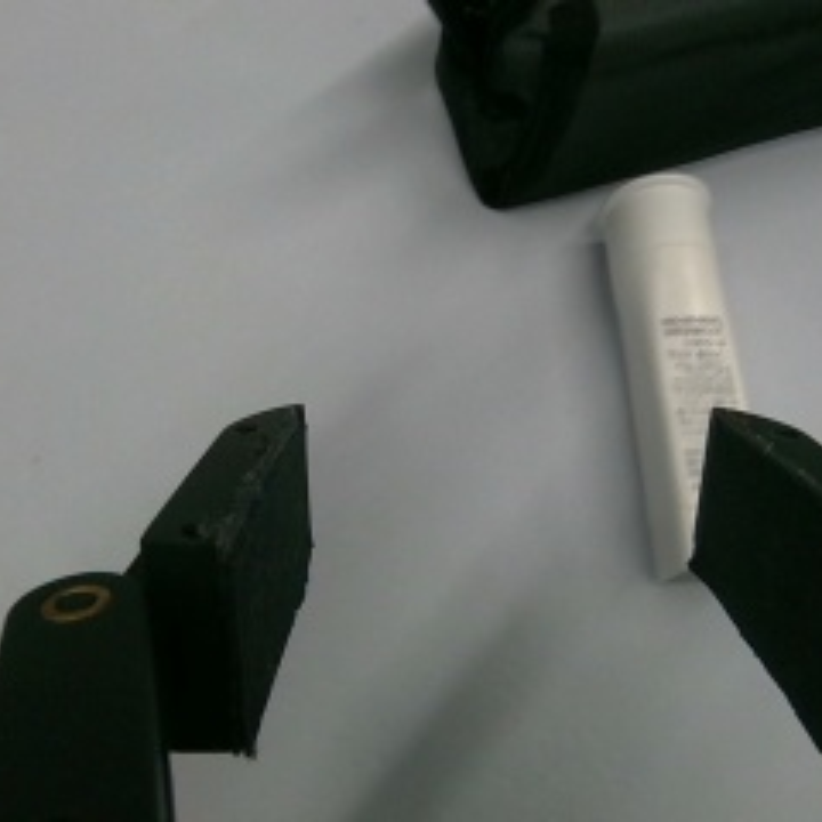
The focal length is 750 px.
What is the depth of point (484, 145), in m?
0.18
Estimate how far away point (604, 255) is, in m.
0.19
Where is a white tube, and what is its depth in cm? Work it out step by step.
Position in the image: (679, 364)
Opposite edges: (629, 382), (734, 365)
Size in the image = √((734 − 629)² + (382 − 365)²) = 106 px
Actual size ≈ 2.2 cm
Depth = focal length × actual size ÷ size in the image = 750 × 2.2 ÷ 106 = 15.6 cm
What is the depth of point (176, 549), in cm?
6.8
